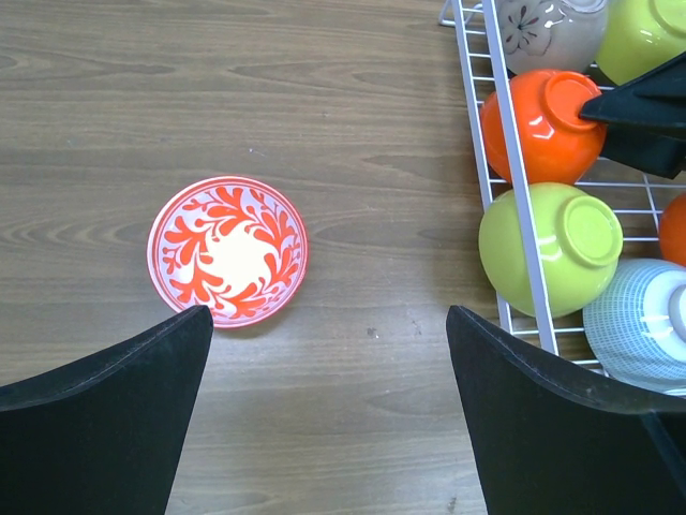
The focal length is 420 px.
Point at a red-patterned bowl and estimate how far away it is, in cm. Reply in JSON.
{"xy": [227, 244], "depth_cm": 34.8}
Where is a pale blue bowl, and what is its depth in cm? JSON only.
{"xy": [635, 324], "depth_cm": 31.3}
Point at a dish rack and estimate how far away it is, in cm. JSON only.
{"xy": [639, 195], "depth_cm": 44.2}
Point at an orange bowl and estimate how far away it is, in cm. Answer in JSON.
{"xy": [668, 227], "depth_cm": 37.0}
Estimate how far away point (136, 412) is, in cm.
9.7
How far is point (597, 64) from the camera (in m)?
0.42
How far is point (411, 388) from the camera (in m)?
0.36
